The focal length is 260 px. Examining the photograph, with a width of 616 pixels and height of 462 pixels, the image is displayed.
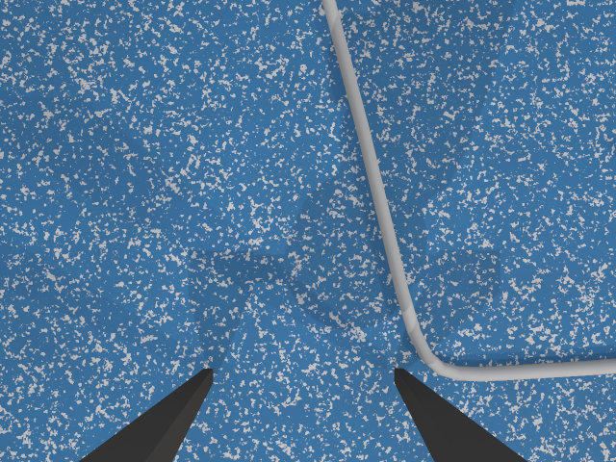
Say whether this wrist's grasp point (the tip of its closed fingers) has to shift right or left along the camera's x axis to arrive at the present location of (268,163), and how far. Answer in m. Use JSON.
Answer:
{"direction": "left", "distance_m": 0.019}

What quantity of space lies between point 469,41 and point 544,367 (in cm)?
17.3

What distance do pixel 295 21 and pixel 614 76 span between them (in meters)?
0.174

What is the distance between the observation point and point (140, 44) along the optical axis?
134mm

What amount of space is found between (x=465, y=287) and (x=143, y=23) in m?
0.217

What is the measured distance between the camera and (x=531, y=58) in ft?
0.453

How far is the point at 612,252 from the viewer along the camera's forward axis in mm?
136

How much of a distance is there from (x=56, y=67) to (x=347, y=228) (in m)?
0.172

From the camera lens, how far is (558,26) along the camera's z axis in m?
0.139

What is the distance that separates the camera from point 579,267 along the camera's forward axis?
0.446 feet

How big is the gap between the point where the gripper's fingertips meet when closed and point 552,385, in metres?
0.130

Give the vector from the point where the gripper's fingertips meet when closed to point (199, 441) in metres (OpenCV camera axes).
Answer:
(-0.053, 0.035, 0.002)

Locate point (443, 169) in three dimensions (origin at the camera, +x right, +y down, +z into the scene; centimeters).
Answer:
(7.1, -3.2, 13.6)

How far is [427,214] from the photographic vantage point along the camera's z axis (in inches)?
5.31

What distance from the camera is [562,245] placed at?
136 mm

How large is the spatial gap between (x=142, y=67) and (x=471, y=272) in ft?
0.662

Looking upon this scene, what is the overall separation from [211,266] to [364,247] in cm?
8.0

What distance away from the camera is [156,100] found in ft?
0.438

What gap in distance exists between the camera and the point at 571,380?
0.134m

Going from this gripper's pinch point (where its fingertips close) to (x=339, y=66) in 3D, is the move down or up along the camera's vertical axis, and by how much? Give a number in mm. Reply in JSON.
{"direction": "up", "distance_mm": 158}

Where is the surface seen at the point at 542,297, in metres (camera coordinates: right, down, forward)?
(0.123, 0.035, 0.135)

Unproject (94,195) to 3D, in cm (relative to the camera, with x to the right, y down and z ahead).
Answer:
(-10.9, -1.8, 13.2)
